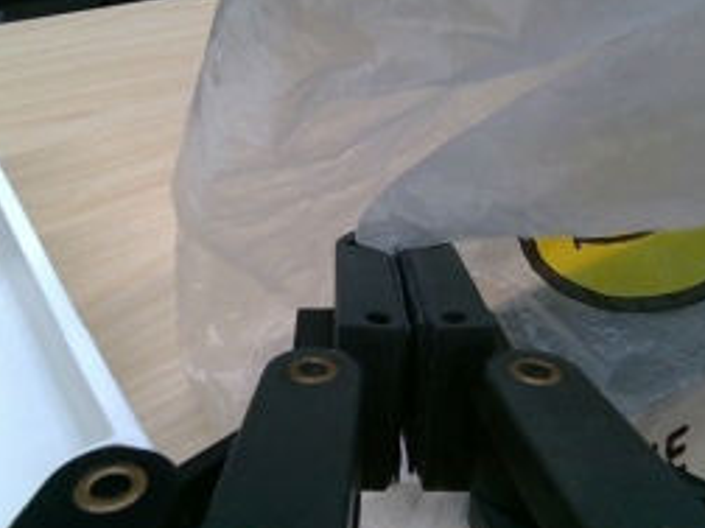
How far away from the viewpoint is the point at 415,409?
8.5cm

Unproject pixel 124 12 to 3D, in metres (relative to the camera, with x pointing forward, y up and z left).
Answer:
(0.397, 0.164, 0.149)

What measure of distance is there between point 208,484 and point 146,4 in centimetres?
41.3

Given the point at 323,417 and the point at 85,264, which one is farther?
the point at 85,264

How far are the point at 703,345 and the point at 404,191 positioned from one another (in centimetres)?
10.3

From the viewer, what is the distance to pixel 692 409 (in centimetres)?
15.1

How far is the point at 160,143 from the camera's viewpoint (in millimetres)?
308

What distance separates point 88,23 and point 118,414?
0.340m

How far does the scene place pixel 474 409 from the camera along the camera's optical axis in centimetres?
7.9

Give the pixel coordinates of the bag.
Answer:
(594, 85)

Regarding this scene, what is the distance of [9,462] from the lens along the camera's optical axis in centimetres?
19.0

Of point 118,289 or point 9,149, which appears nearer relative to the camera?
point 118,289

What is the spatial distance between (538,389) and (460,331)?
1.3cm

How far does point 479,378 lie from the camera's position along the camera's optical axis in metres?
0.076

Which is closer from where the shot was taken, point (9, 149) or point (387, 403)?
point (387, 403)

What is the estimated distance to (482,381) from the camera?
0.244 feet

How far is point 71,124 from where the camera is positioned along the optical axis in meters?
0.311

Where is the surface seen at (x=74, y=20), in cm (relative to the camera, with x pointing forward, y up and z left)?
(38.2, 15.3, 17.5)
